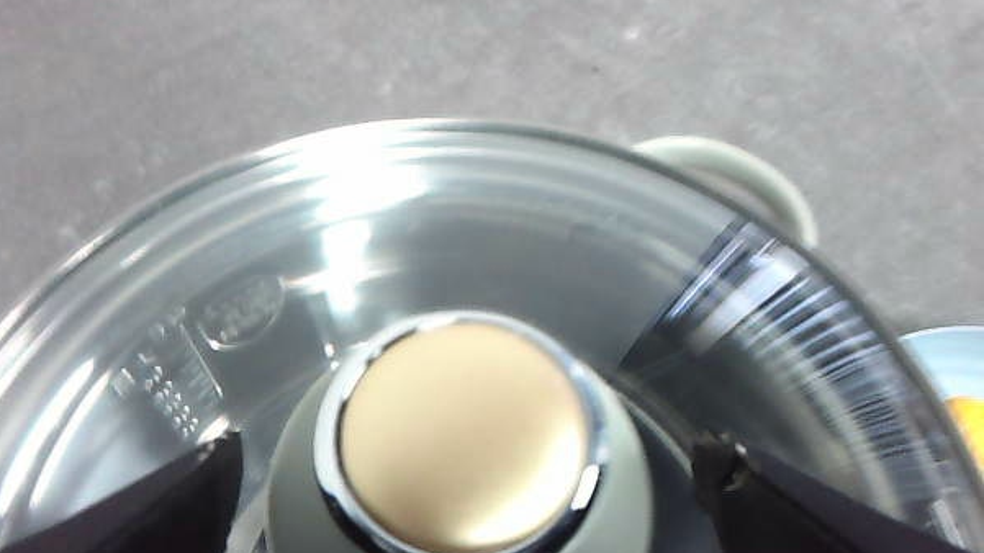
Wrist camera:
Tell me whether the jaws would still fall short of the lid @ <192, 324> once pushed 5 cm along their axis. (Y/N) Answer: Y.
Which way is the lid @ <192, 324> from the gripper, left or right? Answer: Left, judging by the image.
